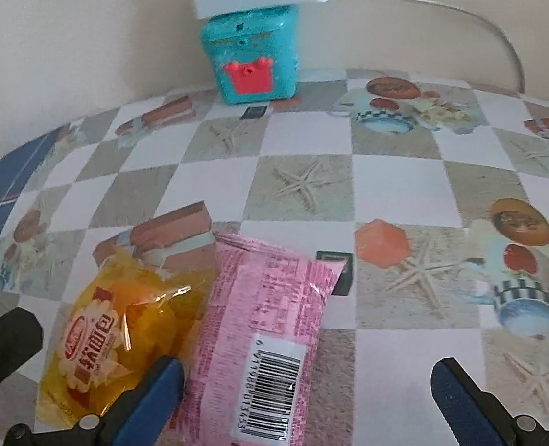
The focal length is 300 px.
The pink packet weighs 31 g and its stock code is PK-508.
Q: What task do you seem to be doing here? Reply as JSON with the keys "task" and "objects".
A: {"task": "picking up or sorting small packets on a table", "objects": ["yellow packet", "pink packet"]}
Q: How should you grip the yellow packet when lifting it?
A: Close your fingers on it gently so you don't crush or tear the wrapper.
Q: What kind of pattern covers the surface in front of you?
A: It has a checkered pattern of grey and white squares with printed pictures such as starfish.
Q: Who's closer to the camera, the yellow snack packet @ [119, 331] or the point at [249, 187]? Reply in plain English.
A: The yellow snack packet @ [119, 331], it seems.
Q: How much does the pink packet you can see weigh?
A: The pink packet weighs 31 g.
